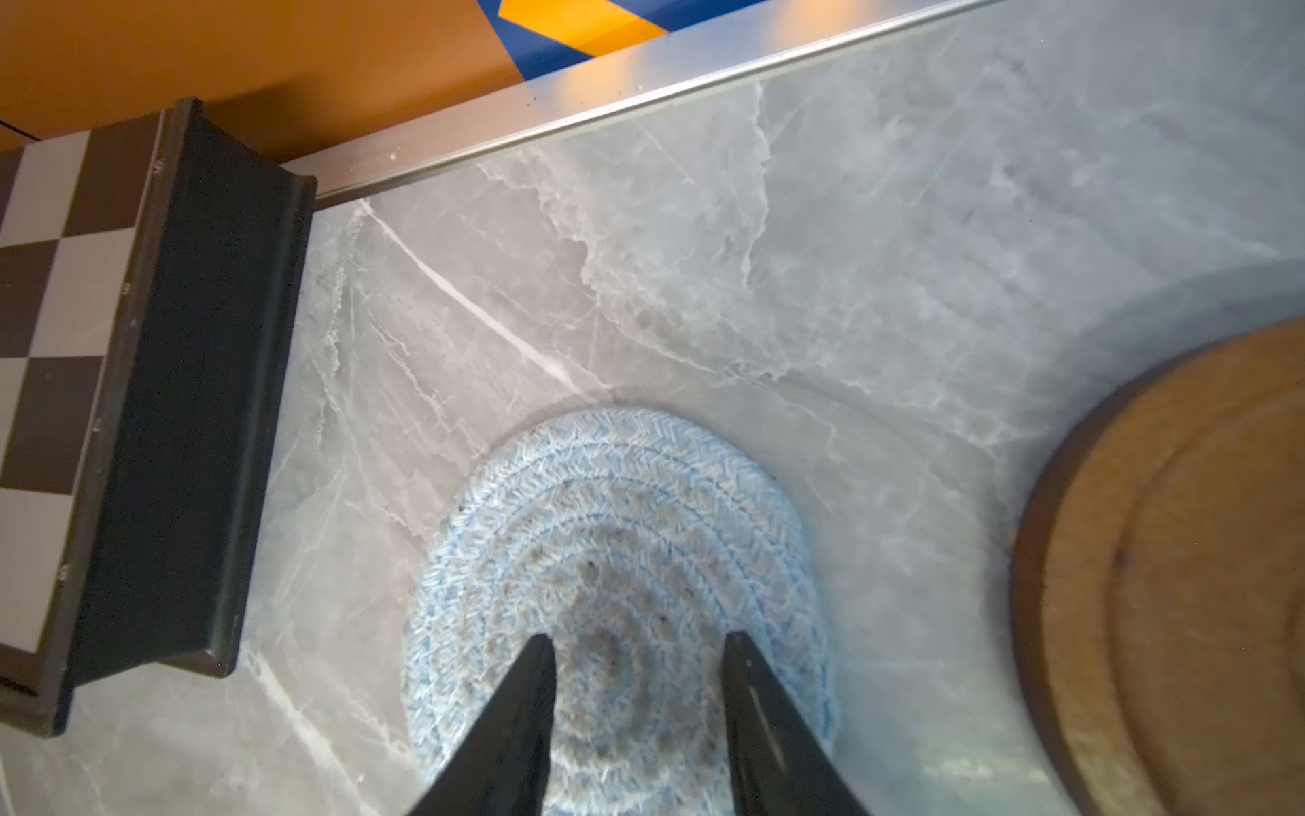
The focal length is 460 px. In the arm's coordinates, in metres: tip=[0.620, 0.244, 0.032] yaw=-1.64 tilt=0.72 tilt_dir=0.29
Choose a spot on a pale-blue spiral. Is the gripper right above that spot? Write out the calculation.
Pale-blue spiral: pixel (613, 566)
Spot straight below the gripper: (653, 646)
Offset right in the image ≈ -0.010 m
Offset up in the image ≈ 0.015 m
Image right, in the arm's axes = (cos(yaw), sin(yaw)) = (cos(-1.64), sin(-1.64)) = (-0.069, -0.998)
Image up, in the arm's axes = (-sin(yaw), cos(yaw)) = (0.998, -0.069)
Move = offset right × image right + offset up × image up = -0.010 × (-0.069, -0.998) + 0.015 × (0.998, -0.069) = (0.016, 0.009) m
New position = tip + move = (0.620, 0.244) + (0.016, 0.009) = (0.636, 0.253) m
Distance to move = √(0.016² + 0.009²) = 0.018 m
Lined up (within 0.02 m)? 0.018 < 0.02, so yes
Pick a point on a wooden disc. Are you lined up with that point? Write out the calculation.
Wooden disc: pixel (1174, 586)
Spot straight below the gripper: (653, 646)
Offset right in the image ≈ 0.093 m
Offset up in the image ≈ 0.017 m
Image right, in the arm's axes = (cos(yaw), sin(yaw)) = (cos(-1.64), sin(-1.64)) = (-0.069, -0.998)
Image up, in the arm's axes = (-sin(yaw), cos(yaw)) = (0.998, -0.069)
Move = offset right × image right + offset up × image up = 0.093 × (-0.069, -0.998) + 0.017 × (0.998, -0.069) = (0.011, -0.094) m
New position = tip + move = (0.620, 0.244) + (0.011, -0.094) = (0.631, 0.150) m
Distance to move = √(0.011² + (-0.094)²) = 0.095 m
Lined up (within 0.02 m)? 0.095 ≥ 0.02, so no
